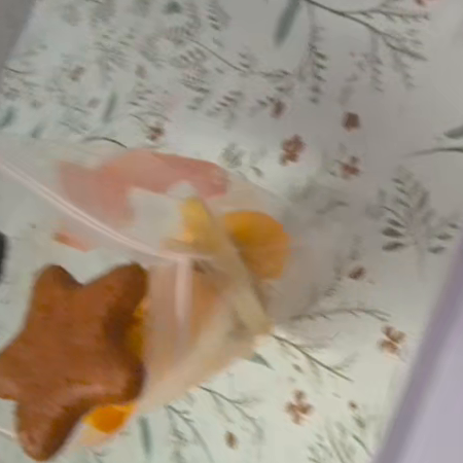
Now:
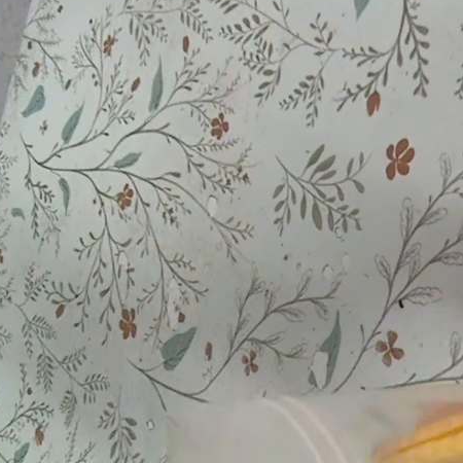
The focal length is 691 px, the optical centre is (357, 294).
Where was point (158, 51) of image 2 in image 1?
[117, 77]
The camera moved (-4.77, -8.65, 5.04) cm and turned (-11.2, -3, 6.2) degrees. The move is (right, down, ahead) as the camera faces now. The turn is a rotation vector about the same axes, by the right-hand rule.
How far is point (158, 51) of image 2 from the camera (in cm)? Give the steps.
Match in image 1: (117, 77)
Lens distortion: small, but non-square pixels can throw off triangulation
Estimated depth ≈ 43.3 cm
